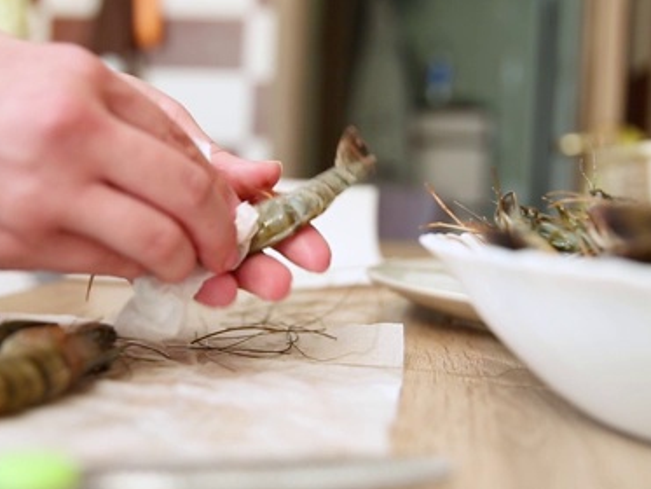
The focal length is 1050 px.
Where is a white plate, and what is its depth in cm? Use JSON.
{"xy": [424, 285], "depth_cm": 51.6}
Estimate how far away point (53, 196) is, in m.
0.335
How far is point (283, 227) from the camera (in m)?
0.429
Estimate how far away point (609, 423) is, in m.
0.334
